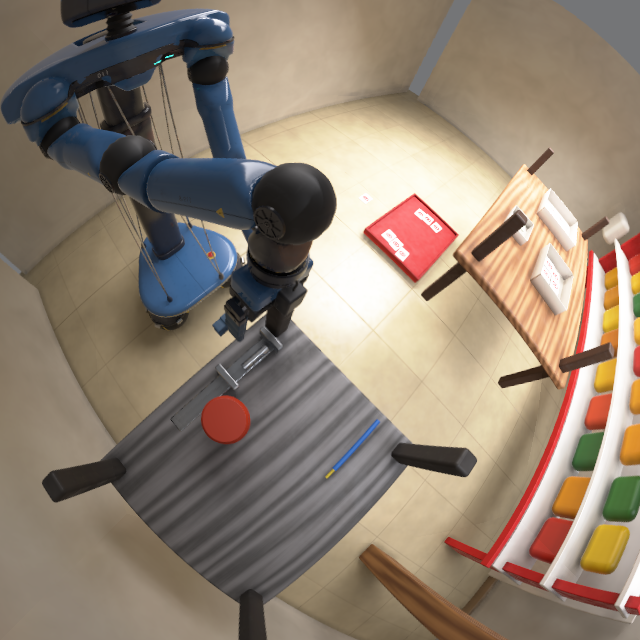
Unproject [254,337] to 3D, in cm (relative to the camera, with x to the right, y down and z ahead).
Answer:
(-17.5, 4.7, 75.1)

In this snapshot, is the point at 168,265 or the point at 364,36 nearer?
the point at 168,265

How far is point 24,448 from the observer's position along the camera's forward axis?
0.499m

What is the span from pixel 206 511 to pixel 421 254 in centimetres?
199.3

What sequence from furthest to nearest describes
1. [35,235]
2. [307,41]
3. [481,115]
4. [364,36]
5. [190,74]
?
[481,115], [364,36], [307,41], [35,235], [190,74]

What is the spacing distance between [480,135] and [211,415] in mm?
4397

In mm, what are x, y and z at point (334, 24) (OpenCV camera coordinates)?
(125, -2541, 1515)

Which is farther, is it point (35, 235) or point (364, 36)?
point (364, 36)

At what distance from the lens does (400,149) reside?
8.248 ft

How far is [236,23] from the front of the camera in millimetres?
1089

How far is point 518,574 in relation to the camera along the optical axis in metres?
0.737

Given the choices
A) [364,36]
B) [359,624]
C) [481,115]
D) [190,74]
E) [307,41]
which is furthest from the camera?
[481,115]

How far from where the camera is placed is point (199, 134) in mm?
1787

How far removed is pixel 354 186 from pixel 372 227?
471 millimetres

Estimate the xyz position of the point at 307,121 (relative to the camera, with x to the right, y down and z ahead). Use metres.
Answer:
(-0.124, -1.968, 2.365)

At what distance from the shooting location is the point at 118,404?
4.124 ft

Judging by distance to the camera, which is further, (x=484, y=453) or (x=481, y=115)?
(x=481, y=115)

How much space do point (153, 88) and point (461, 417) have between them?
2.939m

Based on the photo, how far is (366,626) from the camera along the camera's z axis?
1.049 m

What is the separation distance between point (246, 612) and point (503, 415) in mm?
2047

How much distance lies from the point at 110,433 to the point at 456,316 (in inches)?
92.94

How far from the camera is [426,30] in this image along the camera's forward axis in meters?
2.087

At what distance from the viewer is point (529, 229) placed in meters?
1.233
